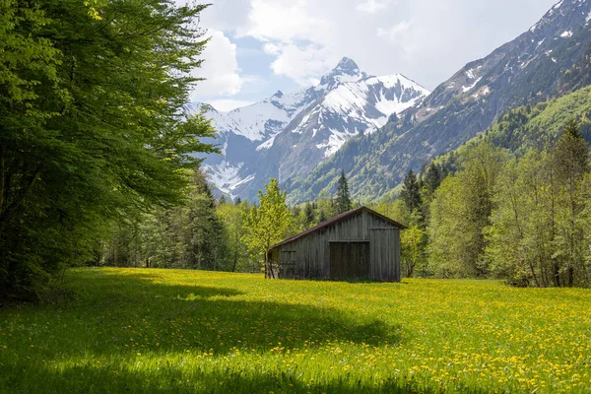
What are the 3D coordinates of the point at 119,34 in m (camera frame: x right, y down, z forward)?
(-6.35, -5.85, 15.02)

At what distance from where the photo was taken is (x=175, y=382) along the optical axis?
652 centimetres

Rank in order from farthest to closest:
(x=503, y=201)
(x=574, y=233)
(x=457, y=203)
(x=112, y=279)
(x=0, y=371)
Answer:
(x=457, y=203) → (x=503, y=201) → (x=574, y=233) → (x=112, y=279) → (x=0, y=371)

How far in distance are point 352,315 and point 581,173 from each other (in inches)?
1586

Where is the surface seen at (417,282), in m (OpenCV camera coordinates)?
(13.28, 9.30, 45.38)

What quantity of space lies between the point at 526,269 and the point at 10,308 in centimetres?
4705

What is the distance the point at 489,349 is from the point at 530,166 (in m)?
40.5

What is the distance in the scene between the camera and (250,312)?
54.0 ft

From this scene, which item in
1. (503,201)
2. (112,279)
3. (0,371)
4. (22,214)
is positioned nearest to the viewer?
(0,371)

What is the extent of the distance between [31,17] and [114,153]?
4.58 m

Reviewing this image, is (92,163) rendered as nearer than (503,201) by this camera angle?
Yes

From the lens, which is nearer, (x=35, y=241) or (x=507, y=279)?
(x=35, y=241)

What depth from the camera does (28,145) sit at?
12219mm

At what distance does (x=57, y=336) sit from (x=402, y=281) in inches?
1654

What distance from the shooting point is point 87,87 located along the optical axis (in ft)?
48.2

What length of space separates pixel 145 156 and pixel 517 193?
139 feet

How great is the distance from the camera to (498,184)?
54.3m

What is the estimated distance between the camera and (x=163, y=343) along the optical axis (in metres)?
10.3

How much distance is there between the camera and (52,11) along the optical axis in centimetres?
1329

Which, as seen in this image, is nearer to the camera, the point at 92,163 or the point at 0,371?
the point at 0,371

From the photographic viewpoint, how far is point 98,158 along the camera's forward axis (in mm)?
13336

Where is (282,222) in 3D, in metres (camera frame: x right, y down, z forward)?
(-1.81, 3.42, 56.69)

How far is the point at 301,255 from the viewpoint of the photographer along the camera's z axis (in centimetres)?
4612
